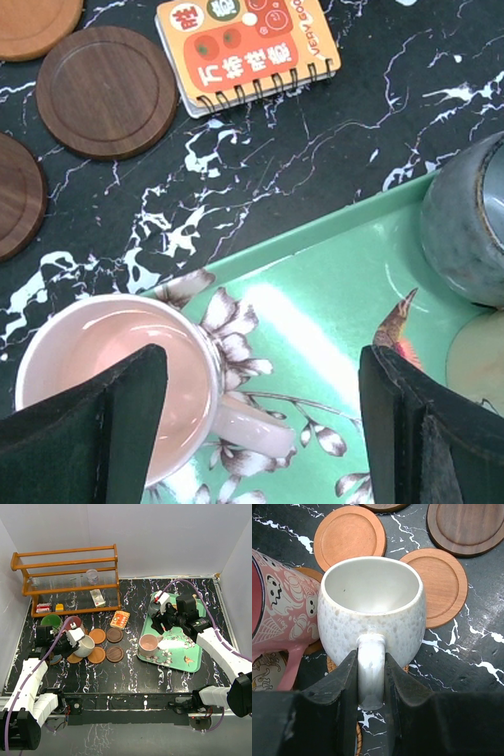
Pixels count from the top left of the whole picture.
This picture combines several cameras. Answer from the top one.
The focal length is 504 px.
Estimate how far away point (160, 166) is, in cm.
32.6
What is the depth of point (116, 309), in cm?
24.0
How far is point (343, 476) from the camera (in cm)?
31.0
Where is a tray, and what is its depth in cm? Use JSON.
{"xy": [302, 292], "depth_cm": 32.0}
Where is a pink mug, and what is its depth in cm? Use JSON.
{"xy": [97, 357], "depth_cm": 27.2}
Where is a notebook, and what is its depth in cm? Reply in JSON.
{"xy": [249, 36], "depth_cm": 32.7}
